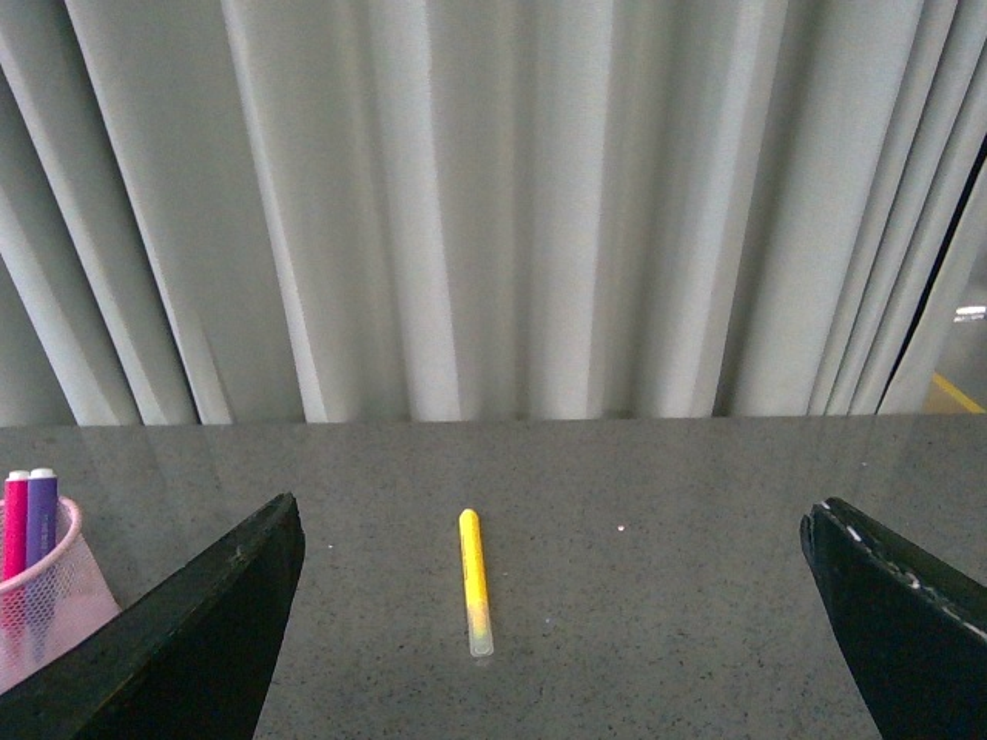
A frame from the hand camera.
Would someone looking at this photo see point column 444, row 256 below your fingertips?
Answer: no
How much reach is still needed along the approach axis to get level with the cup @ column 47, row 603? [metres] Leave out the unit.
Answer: 0.168
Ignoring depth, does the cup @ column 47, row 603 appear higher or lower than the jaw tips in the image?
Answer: lower
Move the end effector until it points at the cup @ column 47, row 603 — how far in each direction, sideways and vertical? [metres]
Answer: left by 0.273 / down by 0.227
